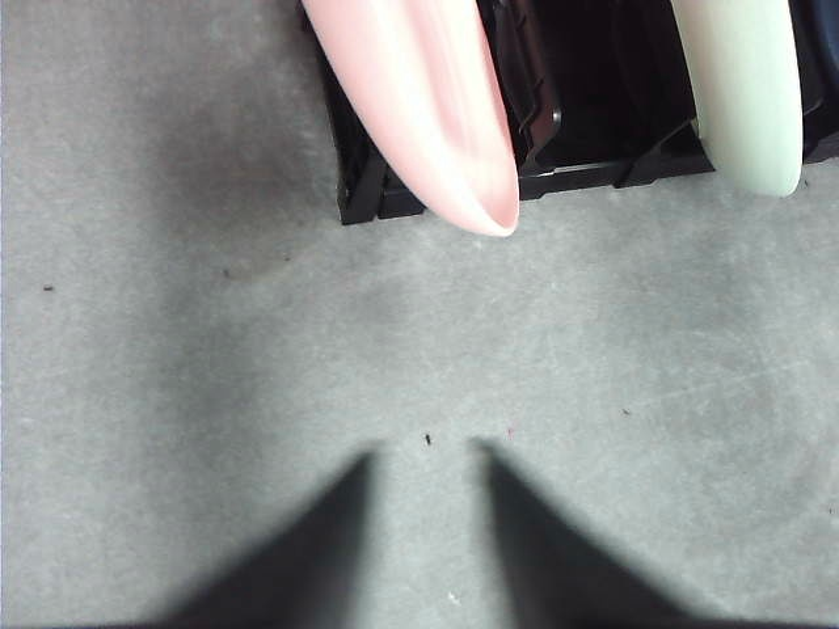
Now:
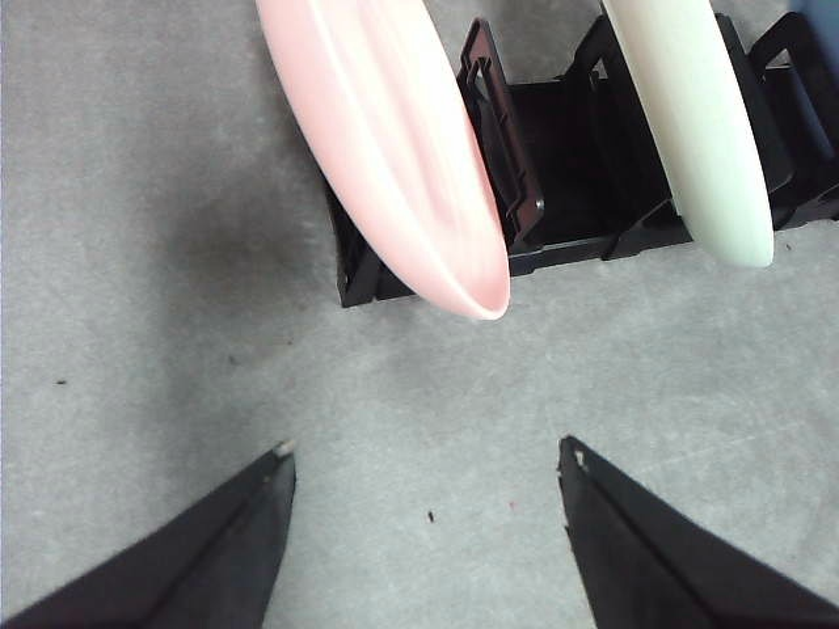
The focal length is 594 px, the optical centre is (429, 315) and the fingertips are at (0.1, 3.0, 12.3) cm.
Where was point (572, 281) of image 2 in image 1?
[582, 208]
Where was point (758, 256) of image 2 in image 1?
[783, 184]
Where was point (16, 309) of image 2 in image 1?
[0, 211]
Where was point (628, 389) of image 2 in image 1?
[633, 322]
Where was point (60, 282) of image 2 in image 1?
[46, 184]
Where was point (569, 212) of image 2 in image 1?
[583, 133]
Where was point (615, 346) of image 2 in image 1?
[622, 277]
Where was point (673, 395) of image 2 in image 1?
[678, 329]
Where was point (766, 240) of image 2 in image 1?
[793, 167]
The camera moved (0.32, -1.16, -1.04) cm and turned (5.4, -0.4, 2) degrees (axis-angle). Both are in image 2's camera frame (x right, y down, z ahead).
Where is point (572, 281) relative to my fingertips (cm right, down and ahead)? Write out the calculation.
Same point in image 1: (582, 208)
Lens distortion: small
Corrected for the turn = (582, 208) rotated by (-5.4, 0.4, -2) degrees = (582, 260)
Shift in y = 260 - 281 = -21 px
Pixels from centre = 260 - 315 = -55 px
Depth = (focal length * move down - pixels from centre * move ahead) / shift = (594 * (-1.16) - (-55) * (-1.04)) / (-21) = (-689.04 - 57.2) / (-21) = -746.24 / (-21) = 35.5 cm
Right of the camera = (x - centre x) * depth / focal length = (572 - 429) * 35.5 / 594 = 8.5 cm
Down from the camera = (y - centre y) * depth / focal length = (281 - 315) * 35.5 / 594 = -2.0 cm
From the fingertips = (right, down, depth) - fingertips = (8.5, -2.0, 35.5) - (0.1, 3.0, 12.3) = (8.4, -5.0, 23.2) cm
Between the fingers? no
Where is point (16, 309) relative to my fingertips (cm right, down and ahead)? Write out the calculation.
Same point in image 1: (0, 211)
Lens distortion: small
Corrected for the turn = (0, 211) rotated by (-5.4, 0.4, -2) degrees = (8, 283)
Shift in y = 283 - 309 = -26 px
Pixels from centre = 283 - 315 = -32 px
Depth = (focal length * move down - pixels from centre * move ahead) / shift = (594 * (-1.16) - (-32) * (-1.04)) / (-26) = (-689.04 - 33.28) / (-26) = -722.32 / (-26) = 27.8 cm
Right of the camera ~ -19.2 cm
Down from the camera ~ -0.2 cm
From the fingertips = (right, down, depth) - fingertips = (-19.2, -0.2, 27.8) - (0.1, 3.0, 12.3) = (-19.3, -3.2, 15.5) cm
Between the fingers? no
